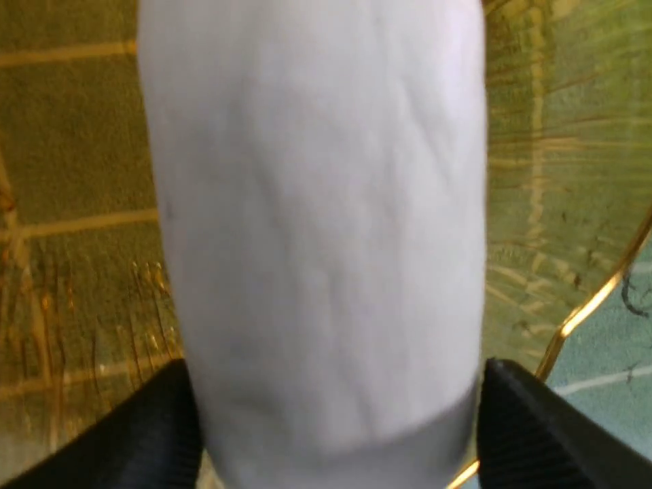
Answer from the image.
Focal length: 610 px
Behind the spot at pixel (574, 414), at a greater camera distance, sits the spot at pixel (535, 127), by 7.5 cm.
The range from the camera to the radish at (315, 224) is 8.1 cm.
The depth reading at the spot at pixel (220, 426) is 9.8 cm.
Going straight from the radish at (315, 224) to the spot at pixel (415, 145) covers 1.7 cm.
